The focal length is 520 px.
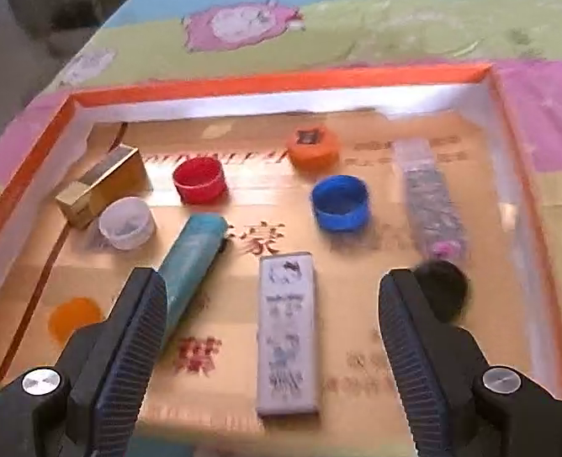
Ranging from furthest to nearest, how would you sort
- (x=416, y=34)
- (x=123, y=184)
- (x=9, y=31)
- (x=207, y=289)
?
(x=9, y=31)
(x=416, y=34)
(x=123, y=184)
(x=207, y=289)

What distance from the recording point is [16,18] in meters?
2.137

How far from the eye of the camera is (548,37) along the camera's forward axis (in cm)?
37.3

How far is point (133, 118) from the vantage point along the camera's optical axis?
36.5cm

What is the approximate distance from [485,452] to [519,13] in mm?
446

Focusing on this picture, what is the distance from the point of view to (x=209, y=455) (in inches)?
7.96

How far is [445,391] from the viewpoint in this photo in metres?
0.079

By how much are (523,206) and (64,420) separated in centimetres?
22.7

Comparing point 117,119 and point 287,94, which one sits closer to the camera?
point 287,94

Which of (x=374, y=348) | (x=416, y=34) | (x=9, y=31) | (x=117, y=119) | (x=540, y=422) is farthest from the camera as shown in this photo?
(x=9, y=31)

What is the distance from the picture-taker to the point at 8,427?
68mm

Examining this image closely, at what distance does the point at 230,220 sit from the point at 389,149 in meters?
0.105

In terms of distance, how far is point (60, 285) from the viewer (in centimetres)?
27.4

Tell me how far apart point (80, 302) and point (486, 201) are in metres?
0.216

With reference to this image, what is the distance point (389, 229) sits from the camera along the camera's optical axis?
26.3cm

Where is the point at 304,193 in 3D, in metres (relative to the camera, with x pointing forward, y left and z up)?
(0.288, -0.013, 0.019)

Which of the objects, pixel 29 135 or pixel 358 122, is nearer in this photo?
pixel 358 122

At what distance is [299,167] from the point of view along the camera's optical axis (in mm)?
305

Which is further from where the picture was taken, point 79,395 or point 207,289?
point 207,289

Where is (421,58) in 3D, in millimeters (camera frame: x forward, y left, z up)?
(375, -109, 129)

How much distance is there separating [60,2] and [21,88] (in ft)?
1.319

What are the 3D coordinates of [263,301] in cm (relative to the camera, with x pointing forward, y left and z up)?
(23.3, 0.8, -3.3)

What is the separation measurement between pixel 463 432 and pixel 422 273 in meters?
0.154
